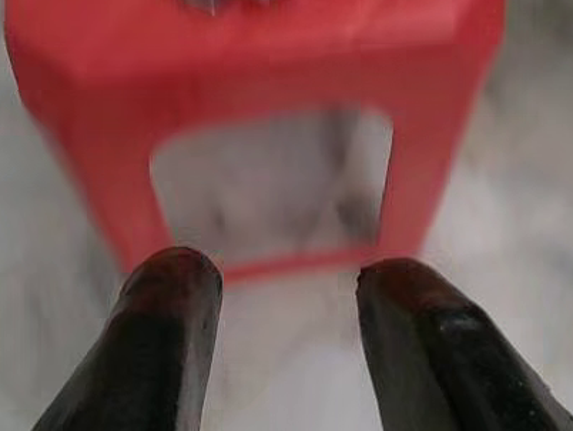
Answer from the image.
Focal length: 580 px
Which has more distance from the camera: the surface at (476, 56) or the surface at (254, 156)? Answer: surface at (254, 156)
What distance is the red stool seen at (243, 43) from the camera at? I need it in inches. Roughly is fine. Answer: 12
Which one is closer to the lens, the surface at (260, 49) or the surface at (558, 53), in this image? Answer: surface at (260, 49)
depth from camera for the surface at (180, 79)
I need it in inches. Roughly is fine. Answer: 12
